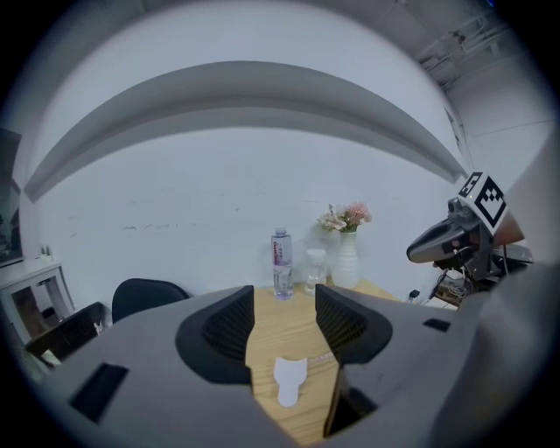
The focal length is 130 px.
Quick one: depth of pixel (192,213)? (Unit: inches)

15.7 in

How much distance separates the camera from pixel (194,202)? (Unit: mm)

398 mm

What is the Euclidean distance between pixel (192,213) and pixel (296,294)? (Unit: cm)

44.8 cm

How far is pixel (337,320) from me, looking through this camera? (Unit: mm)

62 mm

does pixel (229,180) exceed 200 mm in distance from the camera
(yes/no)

yes

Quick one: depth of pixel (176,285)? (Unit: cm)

36.9 cm

